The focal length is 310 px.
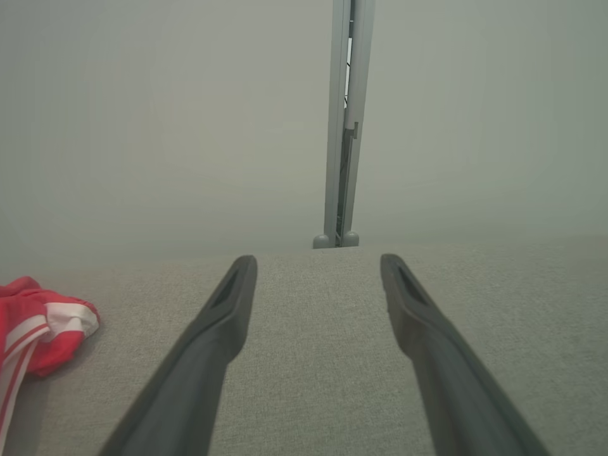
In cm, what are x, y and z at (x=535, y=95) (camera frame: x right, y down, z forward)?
(49.9, -28.8, 63.6)

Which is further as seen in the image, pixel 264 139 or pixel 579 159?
pixel 579 159

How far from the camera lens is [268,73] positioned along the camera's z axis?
58.5cm

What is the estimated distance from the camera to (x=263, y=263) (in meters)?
0.429

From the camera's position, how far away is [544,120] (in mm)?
660

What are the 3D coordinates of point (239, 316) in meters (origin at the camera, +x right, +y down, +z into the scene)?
(-0.017, 0.024, 0.082)

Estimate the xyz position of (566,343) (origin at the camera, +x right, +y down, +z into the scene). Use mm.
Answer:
(257, 113, 276)

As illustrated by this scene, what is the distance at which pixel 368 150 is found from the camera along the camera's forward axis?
678 mm

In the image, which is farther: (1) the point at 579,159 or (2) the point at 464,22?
(1) the point at 579,159

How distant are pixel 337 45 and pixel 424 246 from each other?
397mm

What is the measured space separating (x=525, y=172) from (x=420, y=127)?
11.93 inches

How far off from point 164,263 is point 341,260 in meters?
0.247

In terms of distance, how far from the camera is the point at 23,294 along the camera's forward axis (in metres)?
0.300

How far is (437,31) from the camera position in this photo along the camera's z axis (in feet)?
1.893

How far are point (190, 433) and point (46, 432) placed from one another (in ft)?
0.838

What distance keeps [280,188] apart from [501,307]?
0.485 m

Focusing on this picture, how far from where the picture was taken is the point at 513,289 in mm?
357

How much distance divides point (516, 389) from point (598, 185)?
816mm

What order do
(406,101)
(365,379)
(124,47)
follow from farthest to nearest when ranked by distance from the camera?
(406,101) > (124,47) > (365,379)

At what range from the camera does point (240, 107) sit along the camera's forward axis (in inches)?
23.89

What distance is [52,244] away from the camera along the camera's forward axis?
0.703 m

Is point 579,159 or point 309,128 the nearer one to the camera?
point 309,128

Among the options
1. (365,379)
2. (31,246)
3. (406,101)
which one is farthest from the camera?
(31,246)
